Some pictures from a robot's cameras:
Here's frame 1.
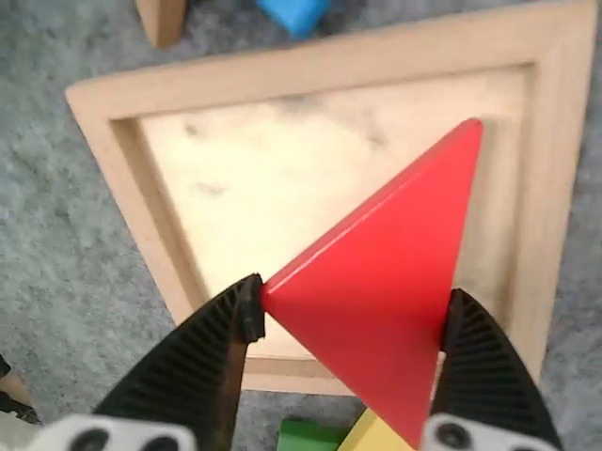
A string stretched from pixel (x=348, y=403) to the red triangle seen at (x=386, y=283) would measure 0.093 meters.
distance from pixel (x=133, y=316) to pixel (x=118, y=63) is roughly 0.102 meters
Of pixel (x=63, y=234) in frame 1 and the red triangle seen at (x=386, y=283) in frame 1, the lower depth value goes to the red triangle seen at (x=386, y=283) in frame 1.
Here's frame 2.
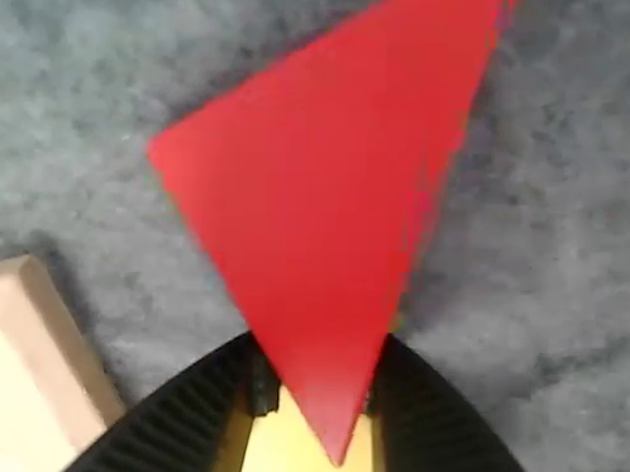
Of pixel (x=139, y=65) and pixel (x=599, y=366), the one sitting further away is pixel (x=599, y=366).
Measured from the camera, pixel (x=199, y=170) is 0.106 meters away.
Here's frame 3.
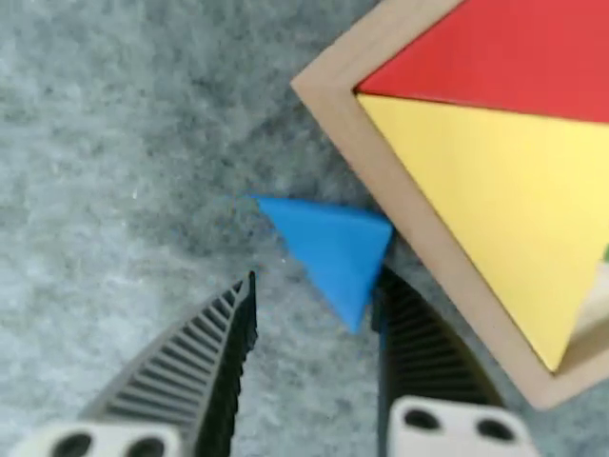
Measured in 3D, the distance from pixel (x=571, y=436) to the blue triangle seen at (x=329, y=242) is 0.112 meters.
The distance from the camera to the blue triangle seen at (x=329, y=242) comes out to 0.105 meters.
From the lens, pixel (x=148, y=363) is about 0.087 meters away.
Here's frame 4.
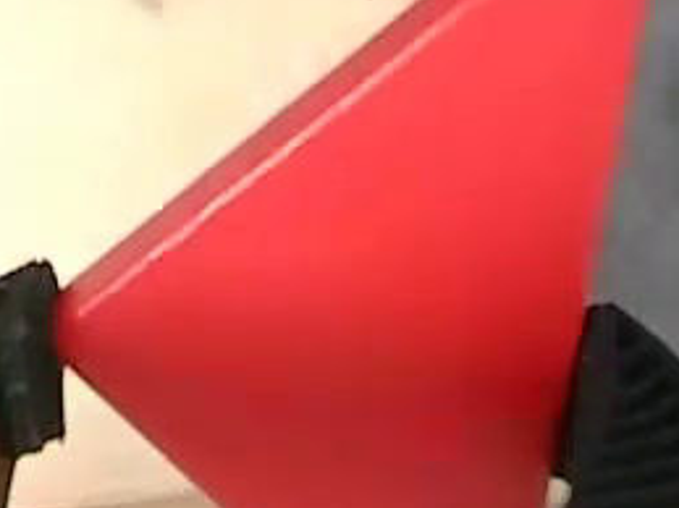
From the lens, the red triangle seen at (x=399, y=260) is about 0.115 meters away.
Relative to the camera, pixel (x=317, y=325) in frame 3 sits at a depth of 0.121 meters.
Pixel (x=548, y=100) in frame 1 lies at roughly 0.096 meters from the camera.
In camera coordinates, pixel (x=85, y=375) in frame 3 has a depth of 0.125 meters.
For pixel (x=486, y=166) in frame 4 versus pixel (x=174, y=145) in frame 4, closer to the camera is pixel (x=486, y=166) in frame 4.
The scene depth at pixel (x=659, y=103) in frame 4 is 0.186 meters.
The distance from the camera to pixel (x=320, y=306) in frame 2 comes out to 0.110 meters.
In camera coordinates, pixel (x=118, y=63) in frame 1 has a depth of 0.115 meters.
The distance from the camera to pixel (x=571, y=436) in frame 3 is 0.142 meters.
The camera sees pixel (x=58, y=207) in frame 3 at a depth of 0.105 meters.
